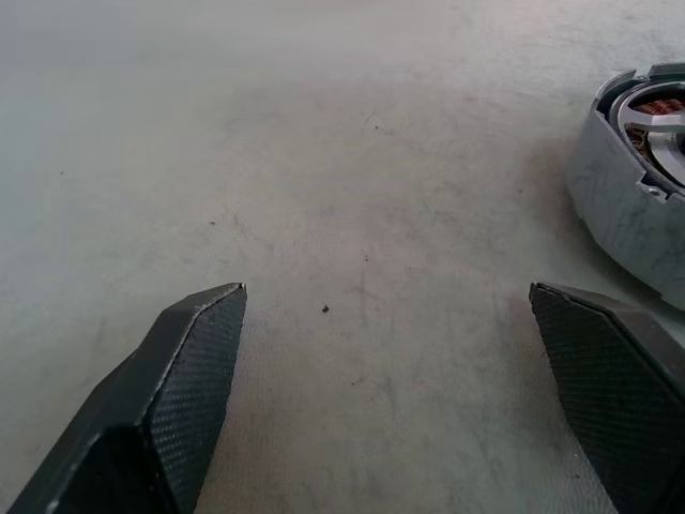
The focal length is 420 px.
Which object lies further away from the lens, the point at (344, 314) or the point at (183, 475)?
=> point at (344, 314)
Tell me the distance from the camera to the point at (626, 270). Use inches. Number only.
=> 4.1
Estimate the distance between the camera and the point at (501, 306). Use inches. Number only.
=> 3.9
